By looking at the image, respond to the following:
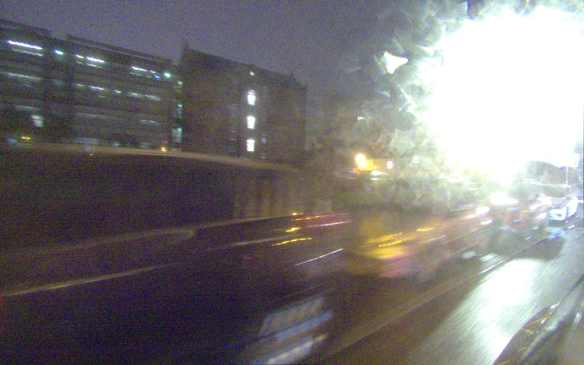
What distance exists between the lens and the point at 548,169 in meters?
52.8

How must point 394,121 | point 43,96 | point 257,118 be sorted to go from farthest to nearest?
1. point 257,118
2. point 43,96
3. point 394,121

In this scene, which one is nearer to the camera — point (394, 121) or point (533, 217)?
point (533, 217)

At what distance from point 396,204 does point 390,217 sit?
0.66 meters

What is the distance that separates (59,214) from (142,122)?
44877 millimetres

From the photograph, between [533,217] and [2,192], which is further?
[533,217]

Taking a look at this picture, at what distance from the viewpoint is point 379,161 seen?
68446 mm

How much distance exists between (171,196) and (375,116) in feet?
48.5

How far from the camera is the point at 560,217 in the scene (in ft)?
37.4

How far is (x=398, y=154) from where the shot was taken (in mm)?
64189

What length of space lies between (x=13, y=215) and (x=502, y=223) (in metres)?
9.46

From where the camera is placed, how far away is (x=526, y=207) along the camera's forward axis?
7653 mm

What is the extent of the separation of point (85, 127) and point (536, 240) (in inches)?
1738

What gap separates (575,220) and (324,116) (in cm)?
1071

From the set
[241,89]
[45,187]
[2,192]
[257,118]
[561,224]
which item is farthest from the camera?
[257,118]

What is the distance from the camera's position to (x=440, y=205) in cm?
479

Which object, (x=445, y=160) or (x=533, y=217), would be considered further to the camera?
(x=445, y=160)

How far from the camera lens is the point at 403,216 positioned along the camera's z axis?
15.0ft

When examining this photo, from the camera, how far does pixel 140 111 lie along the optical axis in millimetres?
41123

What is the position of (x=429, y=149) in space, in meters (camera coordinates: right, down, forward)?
(28.25, -5.74, 60.12)

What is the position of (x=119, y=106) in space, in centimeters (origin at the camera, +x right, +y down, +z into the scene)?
(-2242, -921, 4002)

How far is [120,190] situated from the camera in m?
1.59

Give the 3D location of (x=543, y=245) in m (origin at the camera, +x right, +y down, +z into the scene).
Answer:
(6.21, 1.55, 7.36)
